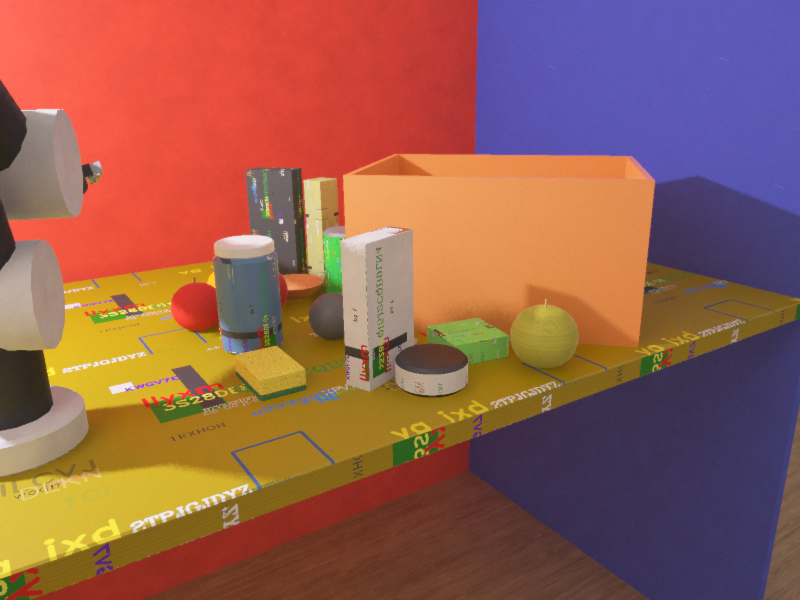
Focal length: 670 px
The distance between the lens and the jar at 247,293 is 84.3 cm.
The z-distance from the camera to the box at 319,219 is 114.0 cm.
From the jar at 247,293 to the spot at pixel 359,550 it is 100.0 cm.
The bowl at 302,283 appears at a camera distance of 116.1 cm.
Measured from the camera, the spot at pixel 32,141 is 59.7 cm away.
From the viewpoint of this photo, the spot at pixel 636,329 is 87.9 cm away.
